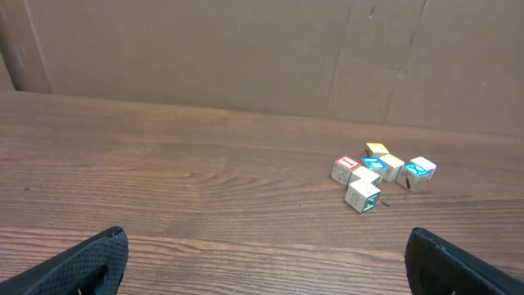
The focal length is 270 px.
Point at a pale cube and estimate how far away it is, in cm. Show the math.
Location: (346, 164)
Opposite edges: (336, 180), (350, 159)
Size in pixels = √((350 - 336)² + (180 - 159)²) = 25 px
Actual size ≈ 4.0 cm
Depth = focal length × actual size / size in pixels = 270 × 4.0 / 25 = 43.2 cm
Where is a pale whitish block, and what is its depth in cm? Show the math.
Location: (363, 193)
Opposite edges: (348, 188), (375, 203)
Size in pixels = √((375 - 348)² + (203 - 188)²) = 31 px
Actual size ≈ 4.1 cm
Depth = focal length × actual size / size in pixels = 270 × 4.1 / 31 = 35.7 cm
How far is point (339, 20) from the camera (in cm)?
53.0
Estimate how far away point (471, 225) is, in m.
0.357
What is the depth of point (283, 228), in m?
0.322
